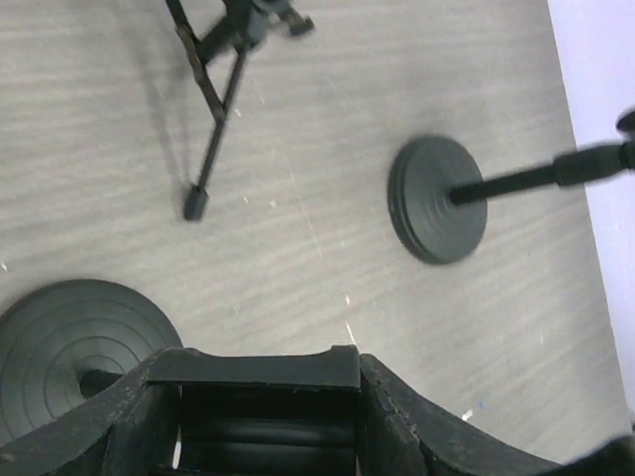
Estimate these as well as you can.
Align with the small tripod stand @ (214, 96): left or right?
=> Left
Along the gripper's axis, how far is the small tripod stand @ (214, 96) ahead of the jaws (centimetres)?
=> ~20.9 centimeters
